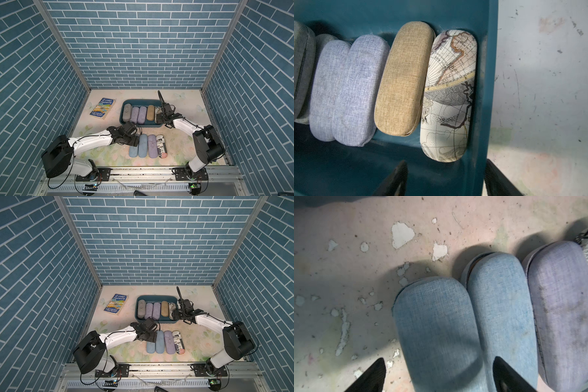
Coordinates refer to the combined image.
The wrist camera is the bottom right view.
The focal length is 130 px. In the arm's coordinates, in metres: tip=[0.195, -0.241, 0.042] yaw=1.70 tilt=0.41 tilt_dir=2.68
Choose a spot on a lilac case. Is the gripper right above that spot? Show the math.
Lilac case: pixel (559, 303)
Spot straight below the gripper: (439, 358)
Error right in the picture: about 0.109 m
Error up in the picture: about 0.033 m
Picture right, in the arm's axes = (cos(yaw), sin(yaw)) = (cos(1.70), sin(1.70)) = (-0.129, 0.992)
Picture up, in the arm's axes = (-sin(yaw), cos(yaw)) = (-0.992, -0.129)
Move = error right * picture right + error up * picture up = 0.109 * (-0.129, 0.992) + 0.033 * (-0.992, -0.129) = (-0.047, 0.104) m
Goal = tip + move = (0.195, -0.241) + (-0.047, 0.104) = (0.148, -0.137) m
Distance to move = sqrt((-0.047)^2 + 0.104^2) = 0.114 m
Lined up (within 0.02 m)? 0.114 >= 0.02, so no
